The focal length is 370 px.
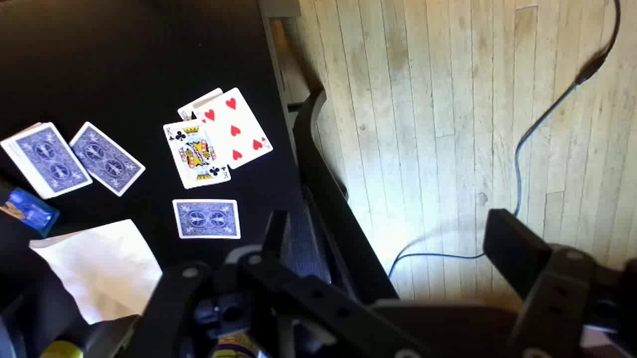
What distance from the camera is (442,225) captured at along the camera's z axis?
1.39m

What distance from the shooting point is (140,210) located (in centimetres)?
50.6

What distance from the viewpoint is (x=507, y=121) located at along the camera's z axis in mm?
1215

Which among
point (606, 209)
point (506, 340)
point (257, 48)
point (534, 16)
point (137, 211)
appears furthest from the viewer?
point (606, 209)

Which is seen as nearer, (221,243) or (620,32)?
(221,243)

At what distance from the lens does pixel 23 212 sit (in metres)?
0.49

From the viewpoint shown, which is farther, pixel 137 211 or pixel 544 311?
pixel 137 211

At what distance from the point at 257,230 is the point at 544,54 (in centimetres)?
108.6

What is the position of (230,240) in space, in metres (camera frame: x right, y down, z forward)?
(-0.130, 0.085, 0.526)

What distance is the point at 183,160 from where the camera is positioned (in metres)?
0.47

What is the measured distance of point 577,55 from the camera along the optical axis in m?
1.12

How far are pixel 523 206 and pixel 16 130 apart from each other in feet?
4.74

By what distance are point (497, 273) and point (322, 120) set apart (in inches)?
37.36

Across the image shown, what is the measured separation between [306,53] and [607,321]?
1.12 metres

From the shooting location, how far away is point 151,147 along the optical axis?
1.527 ft

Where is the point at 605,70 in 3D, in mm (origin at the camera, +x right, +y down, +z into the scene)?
(890, -347, 1144)

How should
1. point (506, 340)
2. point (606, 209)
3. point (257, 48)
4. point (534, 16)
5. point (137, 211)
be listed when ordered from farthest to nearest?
point (606, 209) > point (534, 16) > point (137, 211) > point (257, 48) > point (506, 340)

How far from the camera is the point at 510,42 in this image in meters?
1.11

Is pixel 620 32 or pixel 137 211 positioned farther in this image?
pixel 620 32

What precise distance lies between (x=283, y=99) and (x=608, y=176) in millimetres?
1367

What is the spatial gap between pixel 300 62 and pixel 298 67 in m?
0.02

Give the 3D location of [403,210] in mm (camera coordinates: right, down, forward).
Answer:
(309, 109, 1362)

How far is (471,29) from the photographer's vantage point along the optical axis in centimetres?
109.3
